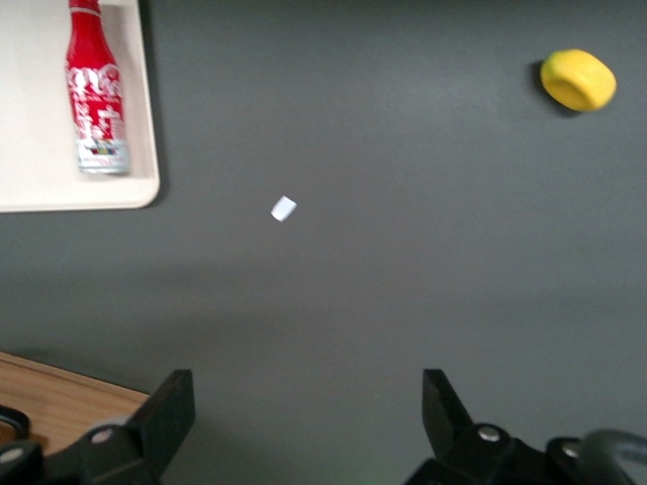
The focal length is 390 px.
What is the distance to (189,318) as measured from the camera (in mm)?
511

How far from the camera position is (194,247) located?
49.2cm

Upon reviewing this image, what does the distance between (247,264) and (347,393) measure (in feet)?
0.750

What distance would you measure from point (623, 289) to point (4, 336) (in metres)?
0.830

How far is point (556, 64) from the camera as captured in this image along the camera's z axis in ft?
1.412

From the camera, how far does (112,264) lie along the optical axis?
493 mm

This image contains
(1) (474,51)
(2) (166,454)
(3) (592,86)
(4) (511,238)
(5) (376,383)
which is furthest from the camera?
(5) (376,383)

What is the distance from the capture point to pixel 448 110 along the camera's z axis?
1.542 feet

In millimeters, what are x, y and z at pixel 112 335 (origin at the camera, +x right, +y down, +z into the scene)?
(-286, 124, 513)

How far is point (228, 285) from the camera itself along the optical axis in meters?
0.504

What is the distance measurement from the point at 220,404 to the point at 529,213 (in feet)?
1.597

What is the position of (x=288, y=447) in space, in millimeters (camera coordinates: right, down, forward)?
(-57, 294, 556)

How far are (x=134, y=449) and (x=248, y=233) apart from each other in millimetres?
408

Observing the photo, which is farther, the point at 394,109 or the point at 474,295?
the point at 474,295

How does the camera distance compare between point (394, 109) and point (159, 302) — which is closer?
point (394, 109)

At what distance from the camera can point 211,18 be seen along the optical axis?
44.2 centimetres

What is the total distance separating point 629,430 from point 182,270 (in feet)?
2.235

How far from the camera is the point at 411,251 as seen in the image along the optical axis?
50.4cm

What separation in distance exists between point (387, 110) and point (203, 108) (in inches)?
8.63

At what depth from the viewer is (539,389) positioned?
552 mm

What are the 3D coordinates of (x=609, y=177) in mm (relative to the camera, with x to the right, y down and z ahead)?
(360, -84, 494)

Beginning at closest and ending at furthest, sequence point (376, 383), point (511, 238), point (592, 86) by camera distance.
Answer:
point (592, 86) → point (511, 238) → point (376, 383)
